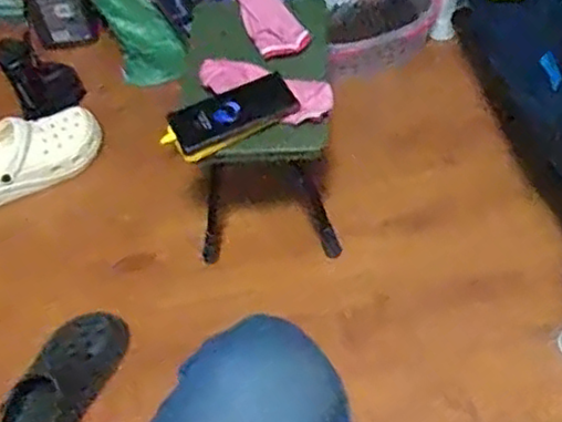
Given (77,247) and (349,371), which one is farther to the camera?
(77,247)

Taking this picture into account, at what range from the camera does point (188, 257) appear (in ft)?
3.749

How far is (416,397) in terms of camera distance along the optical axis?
100.9 centimetres

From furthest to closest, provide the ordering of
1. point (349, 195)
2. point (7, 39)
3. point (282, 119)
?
point (7, 39) → point (349, 195) → point (282, 119)

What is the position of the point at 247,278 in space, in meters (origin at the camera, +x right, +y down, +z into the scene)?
(-0.050, 0.101, 1.103)

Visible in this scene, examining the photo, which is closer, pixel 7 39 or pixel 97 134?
pixel 97 134

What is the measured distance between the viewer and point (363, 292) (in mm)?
1081

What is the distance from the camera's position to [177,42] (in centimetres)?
130.0

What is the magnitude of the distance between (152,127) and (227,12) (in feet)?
0.739

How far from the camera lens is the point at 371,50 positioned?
1229 millimetres

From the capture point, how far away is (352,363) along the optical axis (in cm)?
103.7

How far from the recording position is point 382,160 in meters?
1.158

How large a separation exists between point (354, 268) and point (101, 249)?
0.408 m

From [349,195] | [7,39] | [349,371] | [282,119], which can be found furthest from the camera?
[7,39]

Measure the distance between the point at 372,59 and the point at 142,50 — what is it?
0.419 meters

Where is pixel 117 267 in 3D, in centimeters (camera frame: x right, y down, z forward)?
(-25.4, 8.8, 116.4)

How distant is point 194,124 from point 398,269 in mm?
392

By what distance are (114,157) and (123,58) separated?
24.5 cm

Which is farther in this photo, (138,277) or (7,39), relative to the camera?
(7,39)

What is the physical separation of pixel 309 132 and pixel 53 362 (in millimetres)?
463

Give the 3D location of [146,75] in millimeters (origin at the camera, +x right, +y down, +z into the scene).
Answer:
(-248, -250, 1369)

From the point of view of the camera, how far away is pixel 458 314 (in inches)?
41.43

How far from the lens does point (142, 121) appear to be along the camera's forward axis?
1205 mm
